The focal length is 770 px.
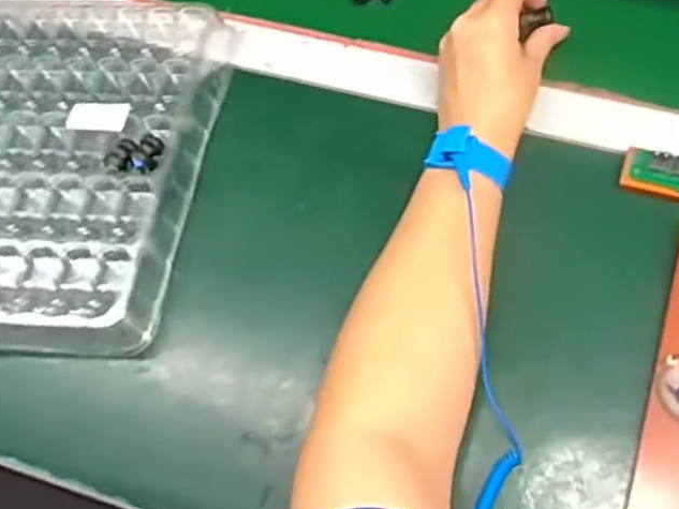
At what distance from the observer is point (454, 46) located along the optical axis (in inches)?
19.14

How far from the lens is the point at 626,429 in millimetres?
434

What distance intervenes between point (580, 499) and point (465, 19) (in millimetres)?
297

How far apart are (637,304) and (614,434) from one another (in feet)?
0.257

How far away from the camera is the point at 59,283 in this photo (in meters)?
0.534

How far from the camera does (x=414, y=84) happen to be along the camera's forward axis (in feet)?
1.849

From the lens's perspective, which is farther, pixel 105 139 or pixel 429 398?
pixel 105 139

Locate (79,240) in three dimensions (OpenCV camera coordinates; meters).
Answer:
(-0.160, -0.012, 0.538)

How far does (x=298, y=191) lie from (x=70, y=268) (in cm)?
14.8

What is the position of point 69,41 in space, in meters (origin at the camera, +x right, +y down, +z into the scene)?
(-0.197, -0.163, 0.617)

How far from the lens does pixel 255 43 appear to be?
1.974 ft

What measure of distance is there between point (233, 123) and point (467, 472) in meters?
0.297

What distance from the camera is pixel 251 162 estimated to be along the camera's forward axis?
55.9 cm

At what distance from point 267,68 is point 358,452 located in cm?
32.0

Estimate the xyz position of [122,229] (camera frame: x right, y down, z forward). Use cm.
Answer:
(-13.6, -1.8, 54.3)

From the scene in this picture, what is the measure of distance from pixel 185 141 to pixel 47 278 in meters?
0.122

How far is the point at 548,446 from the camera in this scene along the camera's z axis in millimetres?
450

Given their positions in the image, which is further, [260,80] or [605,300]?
[260,80]

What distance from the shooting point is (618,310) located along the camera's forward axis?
18.11 inches

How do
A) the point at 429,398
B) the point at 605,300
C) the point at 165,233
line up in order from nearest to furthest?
the point at 429,398 → the point at 605,300 → the point at 165,233

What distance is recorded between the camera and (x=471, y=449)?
44.0 cm

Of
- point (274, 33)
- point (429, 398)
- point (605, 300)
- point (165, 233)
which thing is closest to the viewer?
point (429, 398)
